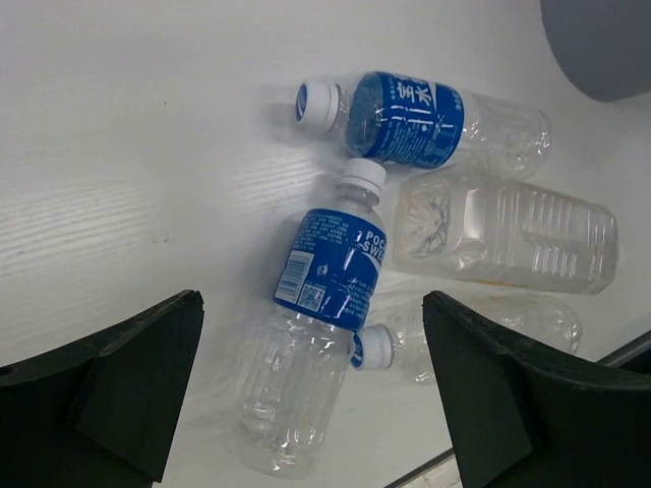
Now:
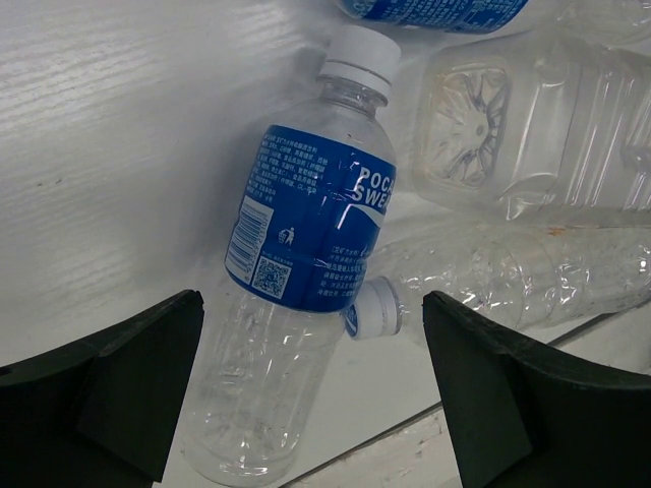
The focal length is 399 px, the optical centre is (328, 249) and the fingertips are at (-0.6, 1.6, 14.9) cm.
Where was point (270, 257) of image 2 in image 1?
[311, 284]
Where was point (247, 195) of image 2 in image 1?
[294, 250]
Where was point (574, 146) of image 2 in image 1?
[492, 226]
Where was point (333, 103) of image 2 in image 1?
[347, 199]
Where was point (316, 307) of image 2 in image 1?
[340, 322]
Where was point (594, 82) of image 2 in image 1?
[496, 191]
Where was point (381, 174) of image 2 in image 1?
[379, 236]
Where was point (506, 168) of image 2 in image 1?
[453, 237]
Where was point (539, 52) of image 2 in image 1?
[463, 173]
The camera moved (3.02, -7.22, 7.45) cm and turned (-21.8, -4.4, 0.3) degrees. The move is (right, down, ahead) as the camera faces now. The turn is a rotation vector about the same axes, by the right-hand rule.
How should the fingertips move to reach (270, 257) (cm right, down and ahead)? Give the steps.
In image 1: (311, 284)
Lens distortion: small
Without the rotation = (311, 284) rotated by (21.8, 4.4, -0.3) degrees = (342, 129)
Shift in y = 129 - 257 = -128 px
Pixels from centre = 129 - 249 = -120 px
Depth = (focal length × move down - pixels from centre × move ahead) / shift = (399 × (-7.22) - (-120) × 7.45) / (-128) = (-2880.78 - (-894)) / (-128) = -1986.78 / (-128) = 15.5 cm
Right of the camera = (x - centre x) × depth / focal length = (270 - 328) × 15.5 / 399 = -2.3 cm
Down from the camera = (y - centre y) × depth / focal length = (257 - 249) × 15.5 / 399 = 0.3 cm
Offset = (right, down, depth) - fingertips = (-2.3, 0.3, 15.5) - (-0.6, 1.6, 14.9) = (-1.7, -1.3, 0.6) cm
Is that point where the fingertips would close? maybe
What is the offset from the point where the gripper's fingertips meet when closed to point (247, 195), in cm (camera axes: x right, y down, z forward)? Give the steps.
In image 1: (294, 250)
Lens distortion: small
Without the rotation = (294, 250) rotated by (21.8, 4.4, -0.3) degrees = (323, 91)
Shift in y = 91 - 195 = -104 px
Pixels from centre = 91 - 249 = -158 px
Depth = (focal length × move down - pixels from centre × move ahead) / shift = (399 × (-7.22) - (-158) × 7.45) / (-104) = (-2880.78 - (-1177.1)) / (-104) = -1703.68 / (-104) = 16.4 cm
Right of the camera = (x - centre x) × depth / focal length = (247 - 328) × 16.4 / 399 = -3.3 cm
Down from the camera = (y - centre y) × depth / focal length = (195 - 249) × 16.4 / 399 = -2.2 cm
Offset = (right, down, depth) - fingertips = (-3.3, -2.2, 16.4) - (-0.6, 1.6, 14.9) = (-2.7, -3.8, 1.5) cm
Is that point where the fingertips would close? no
